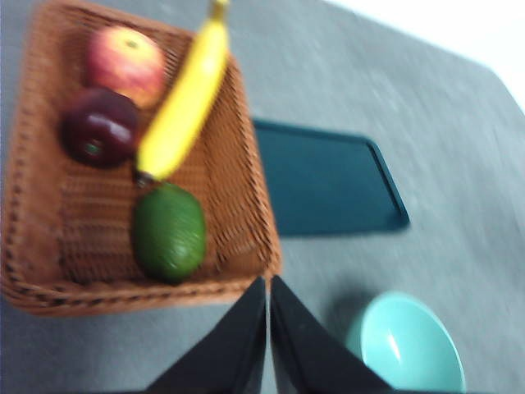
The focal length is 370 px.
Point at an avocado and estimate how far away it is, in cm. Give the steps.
Location: (169, 232)
Opposite edges: (132, 233), (205, 233)
Size in pixels = 205 − 132 = 73 px
True size ≈ 5.6 cm
Depth = focal length × true size / size in pixels = 370 × 5.6 / 73 = 28.4 cm
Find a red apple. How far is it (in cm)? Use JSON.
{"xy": [125, 61], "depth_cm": 32.5}
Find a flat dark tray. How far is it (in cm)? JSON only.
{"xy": [328, 181], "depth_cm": 48.6}
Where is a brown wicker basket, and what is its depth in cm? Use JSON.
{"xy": [247, 197], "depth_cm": 34.4}
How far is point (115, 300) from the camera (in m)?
0.24
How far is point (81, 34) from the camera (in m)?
0.36
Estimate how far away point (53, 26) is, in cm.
33.4
